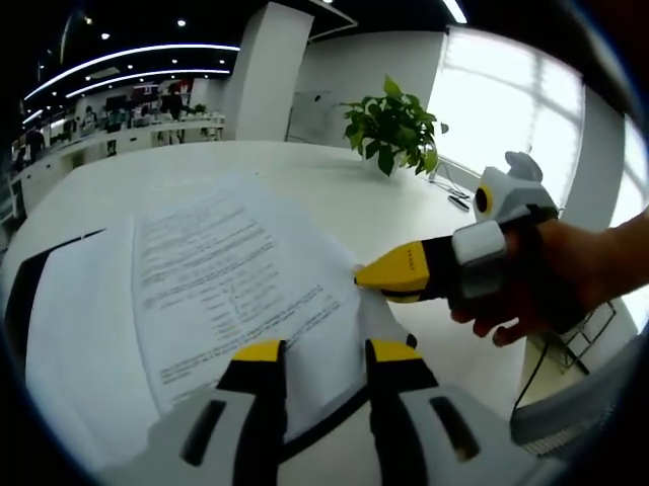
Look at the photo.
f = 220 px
By my estimate, the printed page seen at <224, 274> is 0.172 metres from the camera.
The printed page seen at <224, 274> and the plant seen at <390, 127> are 0.673 metres apart.
The distance from the camera to the spot at pixel <268, 317> is 0.148 metres.
Along the camera's viewing axis, the plant seen at <390, 127> is 0.611 metres out.
The spot at pixel <209, 344> appears at a camera distance of 0.115 metres.
The range from the camera to the spot at pixel <343, 176> is 0.597 metres.
Seen from the camera, the spot at pixel <160, 270> lies at a depth of 0.151 metres.
